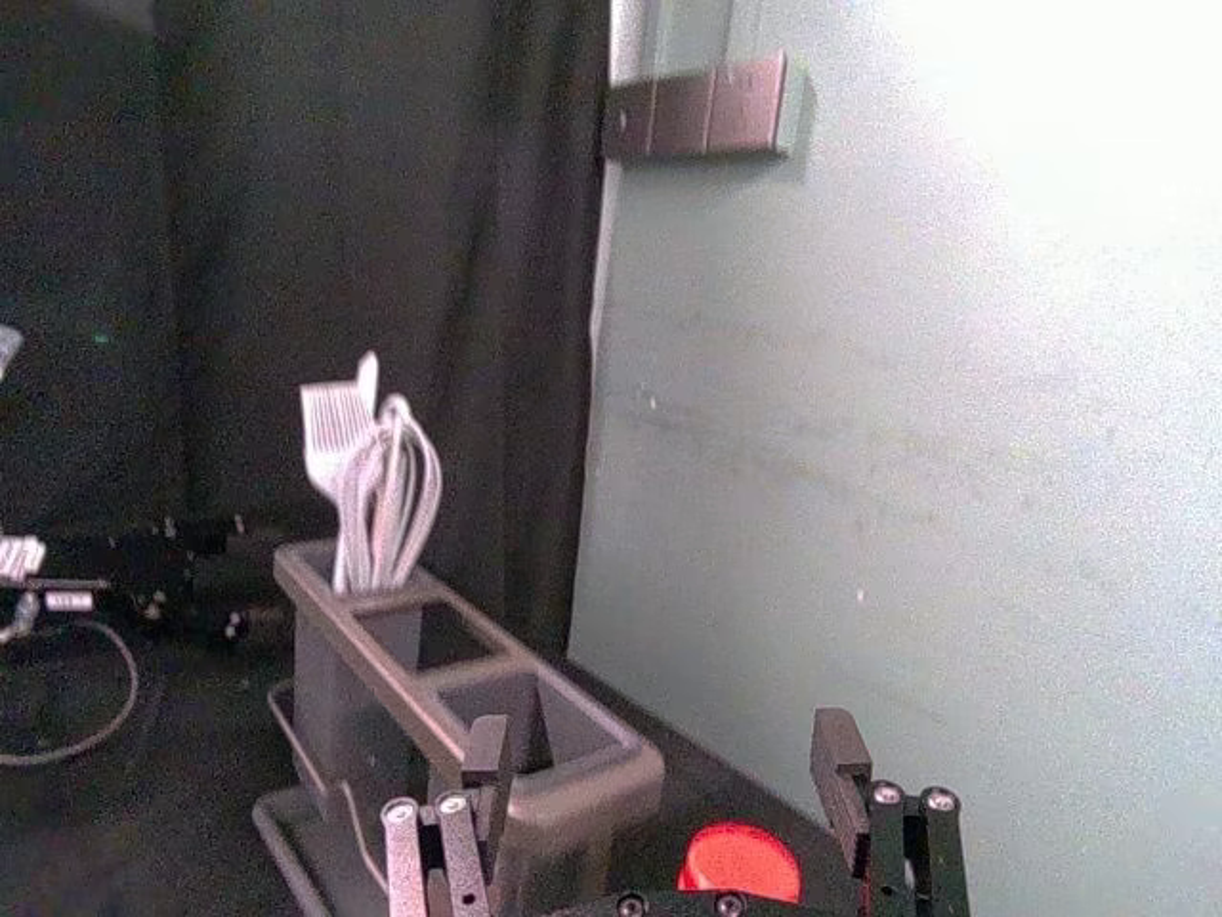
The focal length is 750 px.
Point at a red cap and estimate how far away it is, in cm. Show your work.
Position in the image: (732, 854)
Opposite edges: (687, 854), (797, 866)
Apparent size = √((797 - 687)² + (866 - 854)²) = 111 px
Real size ≈ 2.9 cm
Distance = focal length × real size / apparent size = 750 × 2.9 / 111 = 19.6 cm
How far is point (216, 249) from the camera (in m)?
0.798
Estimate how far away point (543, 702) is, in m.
0.290
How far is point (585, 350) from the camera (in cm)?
101.2
